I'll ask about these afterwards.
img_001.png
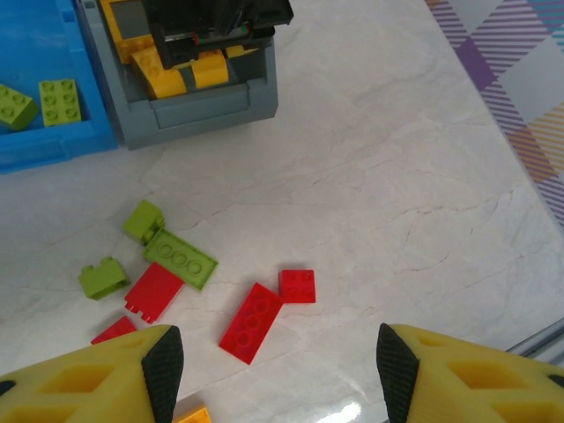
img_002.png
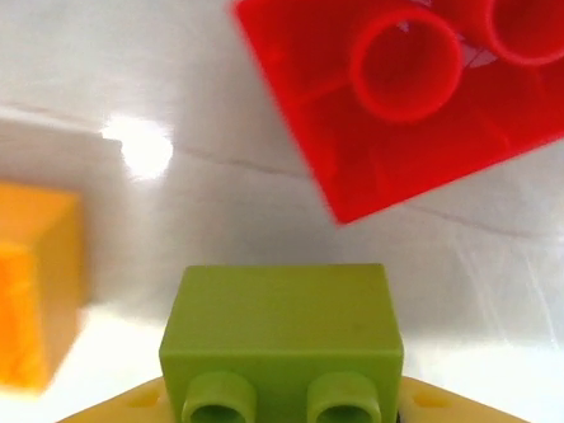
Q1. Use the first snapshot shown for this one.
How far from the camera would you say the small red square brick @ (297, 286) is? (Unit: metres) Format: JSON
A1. {"value_m": 0.326}

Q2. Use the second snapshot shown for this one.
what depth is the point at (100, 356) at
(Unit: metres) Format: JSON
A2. {"value_m": 0.113}

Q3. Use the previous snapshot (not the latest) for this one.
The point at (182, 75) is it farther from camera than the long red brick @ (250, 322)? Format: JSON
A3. {"value": true}

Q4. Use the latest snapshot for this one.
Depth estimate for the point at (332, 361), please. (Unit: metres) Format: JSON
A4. {"value_m": 0.066}

